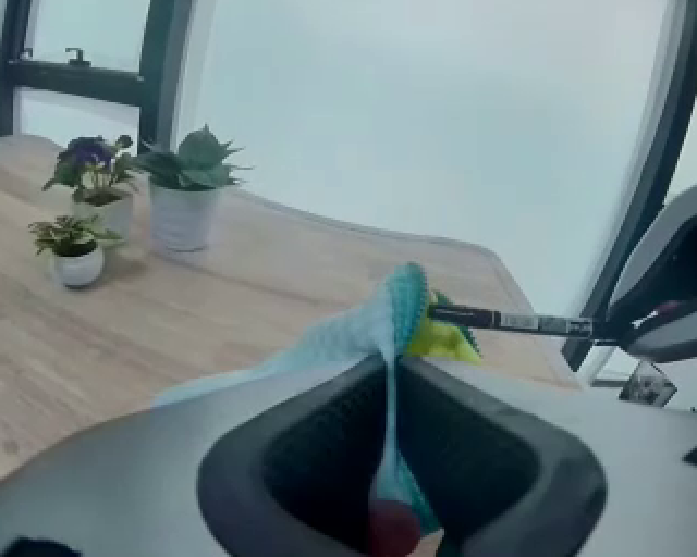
What is the depth value of the spot at (x=262, y=79)? ~90.0 centimetres
Say the depth of the spot at (x=467, y=403). ~7.9 centimetres
Need the closer of the spot at (x=251, y=201) and the spot at (x=197, y=249) to the camera. the spot at (x=197, y=249)
